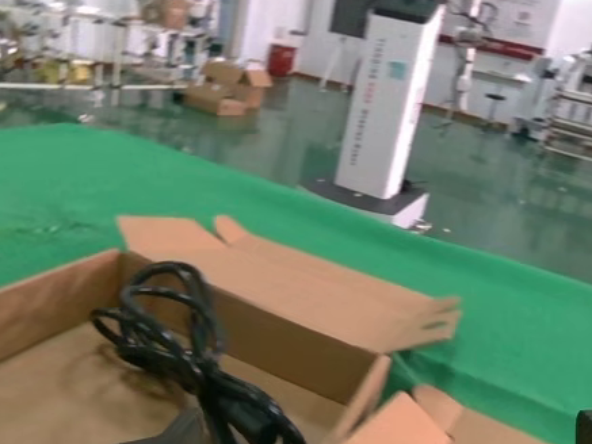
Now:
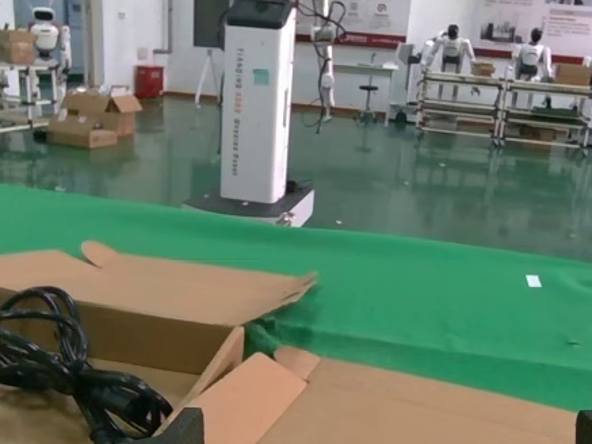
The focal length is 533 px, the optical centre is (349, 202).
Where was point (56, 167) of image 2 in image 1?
[185, 128]
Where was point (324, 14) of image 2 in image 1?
[471, 14]
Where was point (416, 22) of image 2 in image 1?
[559, 35]
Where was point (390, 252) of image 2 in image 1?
[535, 288]
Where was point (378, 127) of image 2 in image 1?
[498, 139]
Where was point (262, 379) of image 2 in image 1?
[407, 427]
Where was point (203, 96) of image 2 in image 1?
[330, 82]
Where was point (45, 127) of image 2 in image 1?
[183, 90]
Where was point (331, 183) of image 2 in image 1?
[441, 187]
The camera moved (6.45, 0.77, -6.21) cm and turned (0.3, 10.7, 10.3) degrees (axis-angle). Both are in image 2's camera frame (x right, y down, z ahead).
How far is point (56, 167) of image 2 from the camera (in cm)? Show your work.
In image 1: (185, 128)
Lens distortion: small
With the camera's turn undone = (185, 128) rotated by (-0.3, -10.7, -10.3) degrees = (57, 167)
Shift in x = 57 - 56 = 1 px, too small to triangulate
Depth: about 391.7 cm
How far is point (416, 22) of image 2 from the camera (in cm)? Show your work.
In image 1: (559, 35)
Lens distortion: small
With the camera's turn undone = (559, 35) rotated by (-0.3, -10.7, -10.3) degrees = (420, 21)
Shift in x = 420 - 416 = 4 px, too small to triangulate
Depth: about 655.2 cm
